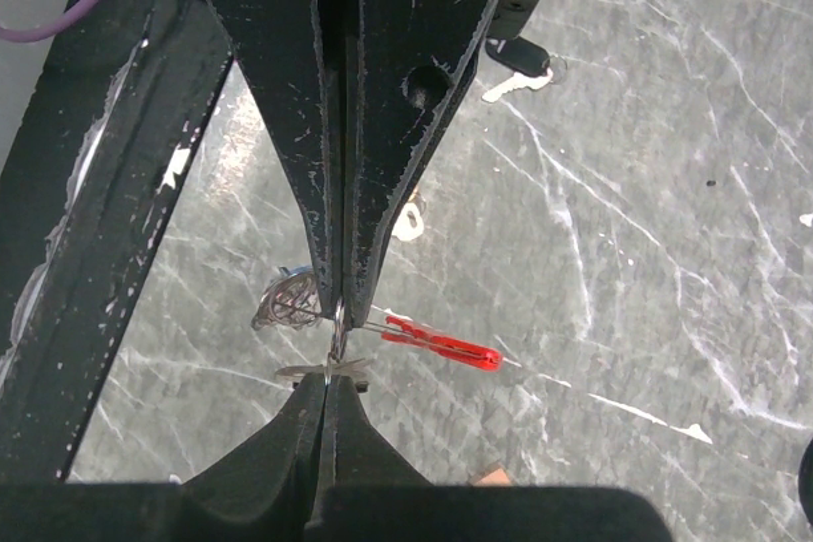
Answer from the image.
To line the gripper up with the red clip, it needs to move 9.6 cm to the right.
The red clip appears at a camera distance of 42.0 cm.
